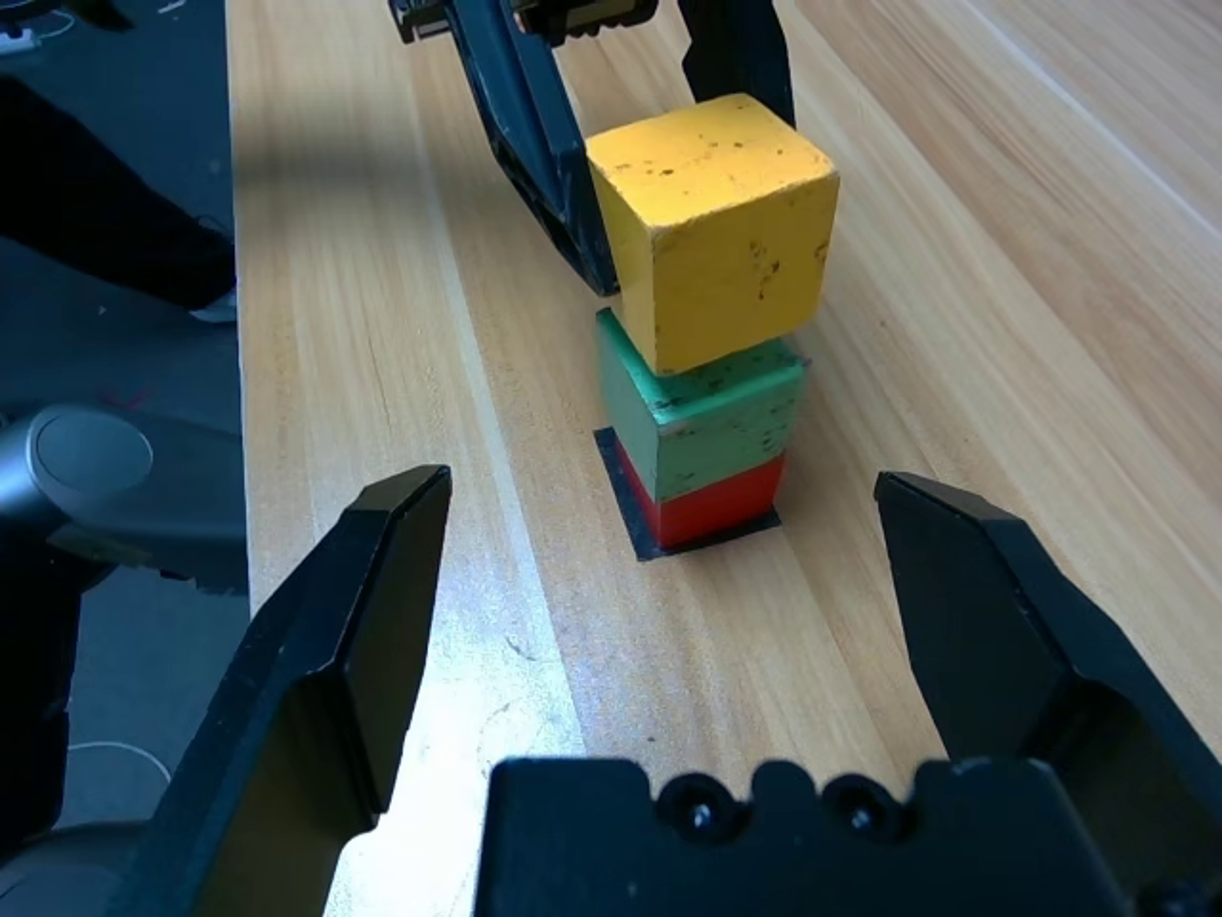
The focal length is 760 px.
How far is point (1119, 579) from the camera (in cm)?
22.4
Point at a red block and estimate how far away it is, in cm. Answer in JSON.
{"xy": [739, 497], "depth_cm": 23.2}
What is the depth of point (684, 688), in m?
0.221
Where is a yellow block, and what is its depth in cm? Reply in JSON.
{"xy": [715, 191], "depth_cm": 15.2}
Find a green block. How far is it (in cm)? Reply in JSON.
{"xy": [694, 428], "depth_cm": 19.2}
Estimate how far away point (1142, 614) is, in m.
0.218
